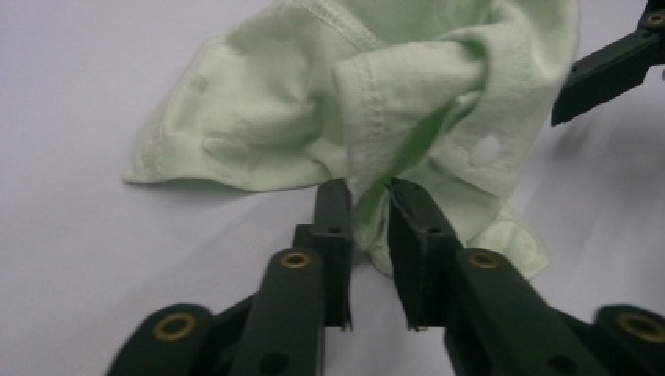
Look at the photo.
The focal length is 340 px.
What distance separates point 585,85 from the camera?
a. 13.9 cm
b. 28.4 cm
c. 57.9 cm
a
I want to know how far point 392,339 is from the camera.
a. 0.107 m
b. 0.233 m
a
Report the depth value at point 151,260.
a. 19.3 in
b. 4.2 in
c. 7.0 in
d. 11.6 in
b
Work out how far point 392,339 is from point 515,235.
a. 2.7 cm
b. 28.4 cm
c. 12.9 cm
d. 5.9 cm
d
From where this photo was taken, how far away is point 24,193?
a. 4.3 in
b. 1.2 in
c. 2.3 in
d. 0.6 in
a
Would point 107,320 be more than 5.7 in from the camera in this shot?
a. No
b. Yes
a
